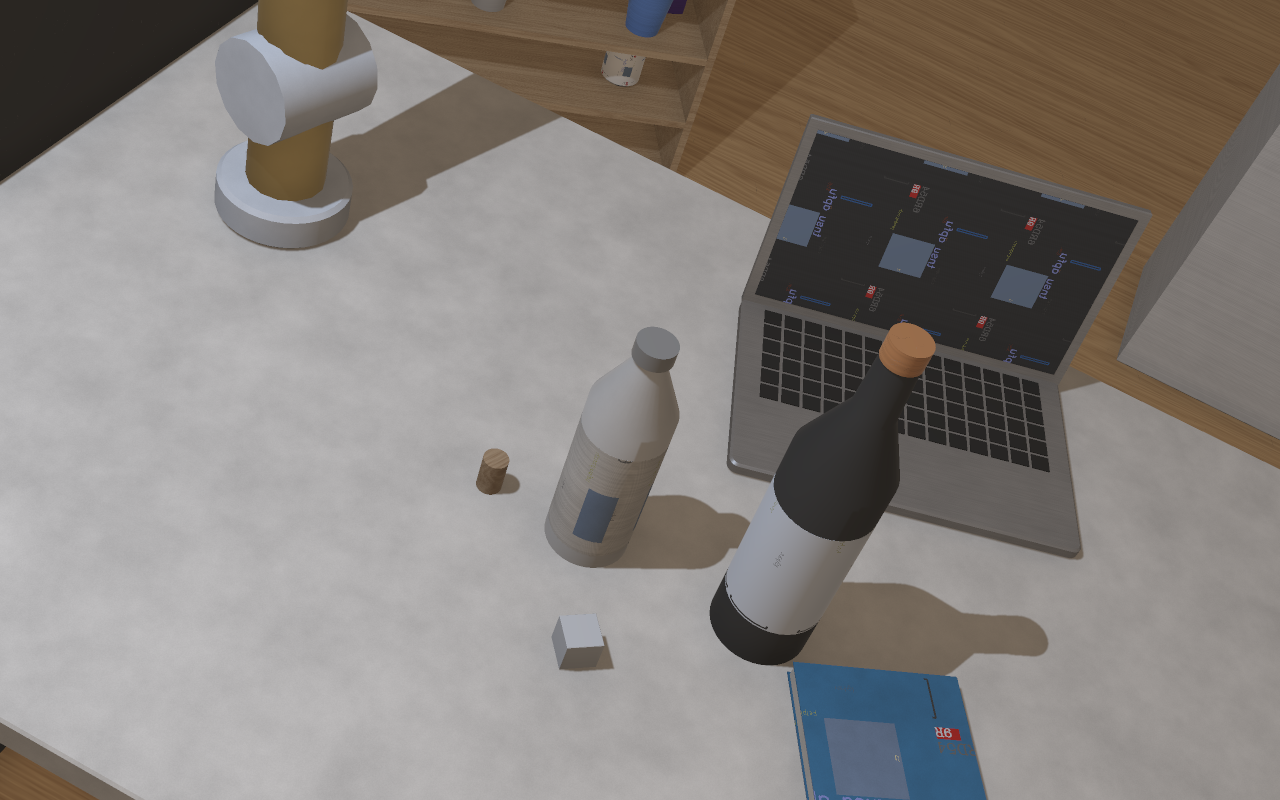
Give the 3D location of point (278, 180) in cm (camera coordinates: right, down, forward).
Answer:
(-29.7, -18.0, 122.4)

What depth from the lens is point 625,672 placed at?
1051 millimetres

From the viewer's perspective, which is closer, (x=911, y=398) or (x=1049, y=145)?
(x=911, y=398)

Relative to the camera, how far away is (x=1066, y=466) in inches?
51.25

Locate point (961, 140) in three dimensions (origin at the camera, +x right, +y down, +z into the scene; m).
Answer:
(0.698, -0.564, 3.243)

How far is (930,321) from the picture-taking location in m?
1.344

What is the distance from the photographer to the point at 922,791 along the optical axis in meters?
1.031

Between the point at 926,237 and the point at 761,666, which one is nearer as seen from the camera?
the point at 761,666

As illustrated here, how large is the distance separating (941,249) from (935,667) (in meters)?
0.377

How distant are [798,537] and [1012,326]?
45.0cm

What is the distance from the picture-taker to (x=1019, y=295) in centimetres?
132.3

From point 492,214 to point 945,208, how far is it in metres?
0.402

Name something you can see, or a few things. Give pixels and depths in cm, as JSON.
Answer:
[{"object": "cube", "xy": [577, 641], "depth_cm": 102.6}, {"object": "laptop", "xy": [952, 278], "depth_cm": 131.6}]

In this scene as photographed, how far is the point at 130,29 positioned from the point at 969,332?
78.5 centimetres

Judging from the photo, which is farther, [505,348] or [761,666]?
[505,348]

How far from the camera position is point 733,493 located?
47.03 inches

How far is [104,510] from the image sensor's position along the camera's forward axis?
1031mm

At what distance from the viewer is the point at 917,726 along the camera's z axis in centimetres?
106.7
